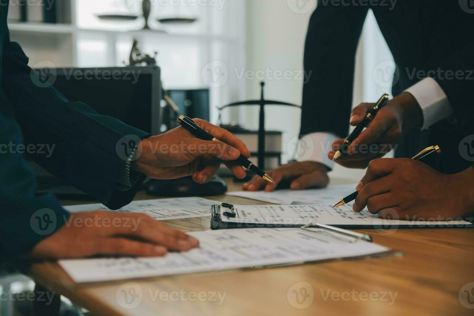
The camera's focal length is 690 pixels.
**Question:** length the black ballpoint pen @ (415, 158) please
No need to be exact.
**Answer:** around 15 centimetres

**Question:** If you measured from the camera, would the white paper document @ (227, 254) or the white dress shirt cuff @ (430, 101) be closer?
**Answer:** the white paper document

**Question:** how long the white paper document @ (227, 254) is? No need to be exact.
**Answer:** around 30 centimetres

